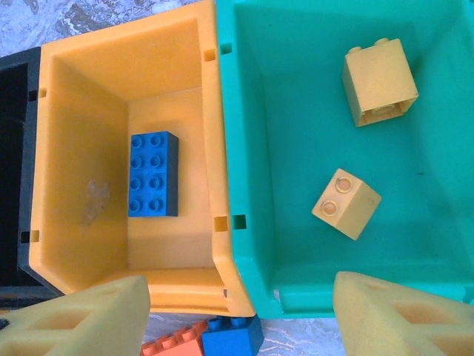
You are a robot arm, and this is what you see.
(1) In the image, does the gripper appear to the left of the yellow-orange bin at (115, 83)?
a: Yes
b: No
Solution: b: No
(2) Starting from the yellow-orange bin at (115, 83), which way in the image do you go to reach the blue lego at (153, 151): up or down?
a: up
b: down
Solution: b: down
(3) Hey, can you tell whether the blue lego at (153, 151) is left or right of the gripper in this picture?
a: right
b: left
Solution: b: left
